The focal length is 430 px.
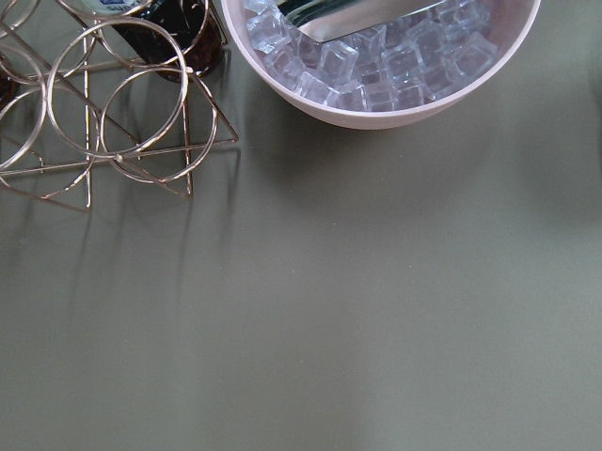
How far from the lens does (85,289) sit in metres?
0.364

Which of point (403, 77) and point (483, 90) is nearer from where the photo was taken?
point (403, 77)

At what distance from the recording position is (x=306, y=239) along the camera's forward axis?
0.350 meters

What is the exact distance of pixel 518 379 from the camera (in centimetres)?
31.9

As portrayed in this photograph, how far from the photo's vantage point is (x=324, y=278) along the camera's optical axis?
13.55 inches

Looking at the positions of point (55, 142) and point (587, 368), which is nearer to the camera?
point (587, 368)

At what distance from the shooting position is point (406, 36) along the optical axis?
301mm

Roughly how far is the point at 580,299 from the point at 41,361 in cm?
42.8

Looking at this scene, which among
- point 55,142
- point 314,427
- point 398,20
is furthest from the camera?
point 55,142

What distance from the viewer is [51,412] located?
35.2 cm

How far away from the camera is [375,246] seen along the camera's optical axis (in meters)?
0.344

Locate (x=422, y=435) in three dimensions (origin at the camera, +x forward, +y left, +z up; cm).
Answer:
(32.0, -8.9, -15.6)

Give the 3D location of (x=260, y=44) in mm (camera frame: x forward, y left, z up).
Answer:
(308, 30, 127)

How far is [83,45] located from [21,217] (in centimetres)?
16.6

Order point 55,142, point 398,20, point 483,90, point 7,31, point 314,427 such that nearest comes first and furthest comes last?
point 7,31
point 398,20
point 314,427
point 483,90
point 55,142

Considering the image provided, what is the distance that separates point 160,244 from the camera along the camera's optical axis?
363mm

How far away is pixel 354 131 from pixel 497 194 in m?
0.123

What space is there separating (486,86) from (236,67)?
0.211 metres

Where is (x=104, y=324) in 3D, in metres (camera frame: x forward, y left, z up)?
(0.358, 0.162, -0.083)

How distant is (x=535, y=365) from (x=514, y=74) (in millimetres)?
228

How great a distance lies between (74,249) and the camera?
0.370 meters

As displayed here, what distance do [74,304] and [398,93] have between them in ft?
1.010

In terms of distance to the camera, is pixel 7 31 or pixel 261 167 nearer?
pixel 7 31
